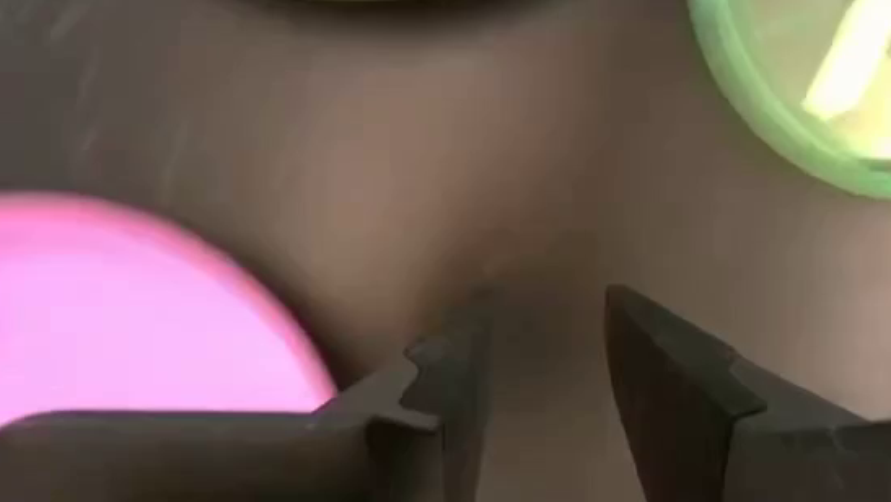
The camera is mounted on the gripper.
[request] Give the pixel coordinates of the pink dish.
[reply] [121, 307]
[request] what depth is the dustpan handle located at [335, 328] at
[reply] This photo doesn't show any dustpan handle.
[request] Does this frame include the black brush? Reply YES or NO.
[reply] NO
